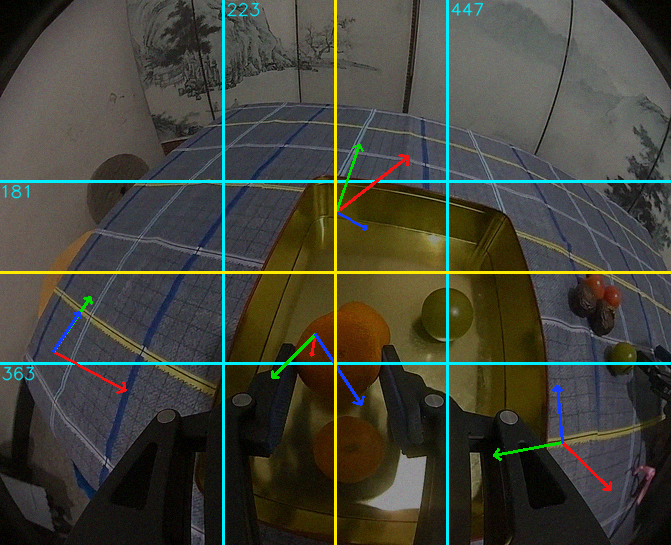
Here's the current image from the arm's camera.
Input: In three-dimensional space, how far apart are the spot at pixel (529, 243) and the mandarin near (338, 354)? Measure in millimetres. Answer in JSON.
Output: {"value_mm": 265}
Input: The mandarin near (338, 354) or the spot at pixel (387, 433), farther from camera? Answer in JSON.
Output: {"value": "spot at pixel (387, 433)"}
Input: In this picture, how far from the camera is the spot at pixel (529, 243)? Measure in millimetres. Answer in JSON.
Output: {"value_mm": 231}
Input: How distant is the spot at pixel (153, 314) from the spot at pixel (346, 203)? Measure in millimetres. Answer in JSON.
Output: {"value_mm": 197}
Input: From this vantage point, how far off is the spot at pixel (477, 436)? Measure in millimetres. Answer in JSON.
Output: {"value_mm": 61}
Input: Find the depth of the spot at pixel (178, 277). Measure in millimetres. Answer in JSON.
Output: {"value_mm": 204}
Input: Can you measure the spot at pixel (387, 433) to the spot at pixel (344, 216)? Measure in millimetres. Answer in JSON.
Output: {"value_mm": 183}
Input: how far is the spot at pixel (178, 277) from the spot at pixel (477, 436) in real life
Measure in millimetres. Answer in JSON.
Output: {"value_mm": 242}
